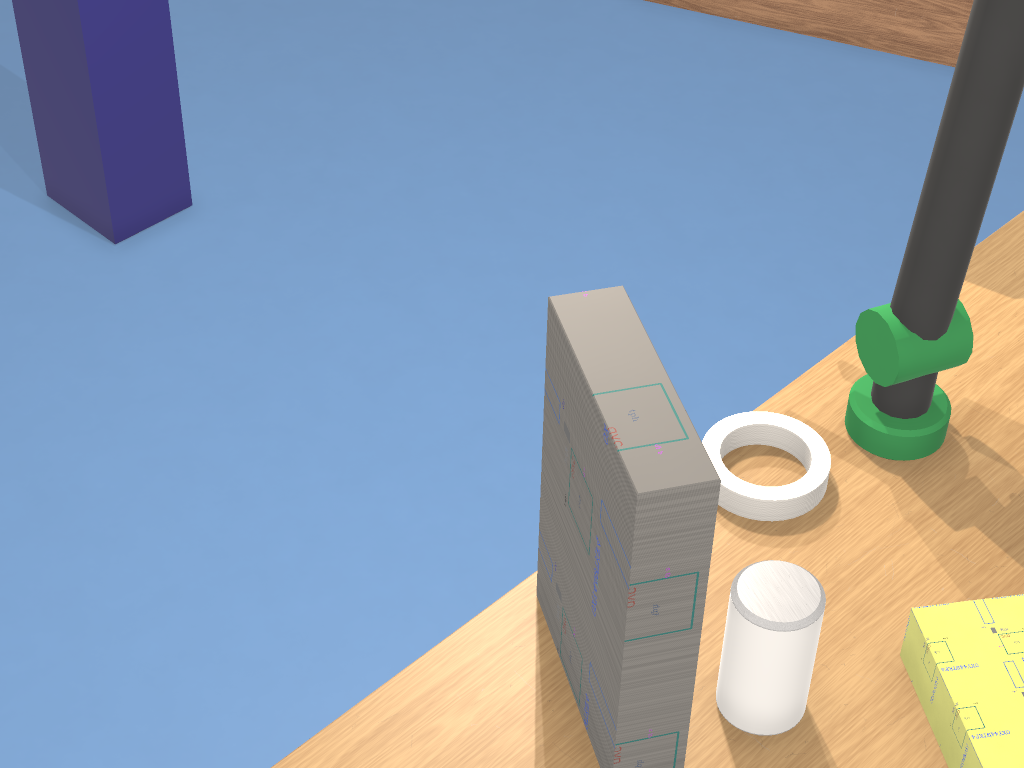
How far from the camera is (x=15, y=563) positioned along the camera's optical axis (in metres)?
2.659

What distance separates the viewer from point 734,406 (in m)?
2.946

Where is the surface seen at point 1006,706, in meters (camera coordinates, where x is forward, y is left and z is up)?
(1.285, -0.346, -0.226)

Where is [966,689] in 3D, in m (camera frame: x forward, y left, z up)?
(1.296, -0.321, -0.216)

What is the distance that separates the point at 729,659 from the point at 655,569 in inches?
7.45

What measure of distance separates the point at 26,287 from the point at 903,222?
61.46 inches

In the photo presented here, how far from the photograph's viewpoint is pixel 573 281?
3.185m

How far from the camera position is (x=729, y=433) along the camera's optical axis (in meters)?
1.539

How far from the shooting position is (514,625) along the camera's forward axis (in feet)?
4.612

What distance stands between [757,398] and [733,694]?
167.8 centimetres

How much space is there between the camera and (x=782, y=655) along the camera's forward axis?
126.7 centimetres

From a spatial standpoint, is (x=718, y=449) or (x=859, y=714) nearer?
(x=859, y=714)

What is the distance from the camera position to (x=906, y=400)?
1527 millimetres

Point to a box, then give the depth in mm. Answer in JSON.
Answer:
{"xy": [622, 530], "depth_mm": 1139}

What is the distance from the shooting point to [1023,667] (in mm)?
1312

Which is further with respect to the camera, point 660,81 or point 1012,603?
point 660,81

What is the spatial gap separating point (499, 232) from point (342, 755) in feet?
6.734

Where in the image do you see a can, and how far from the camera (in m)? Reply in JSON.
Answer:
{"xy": [769, 646], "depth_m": 1.262}

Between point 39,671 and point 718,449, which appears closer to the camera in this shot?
point 718,449
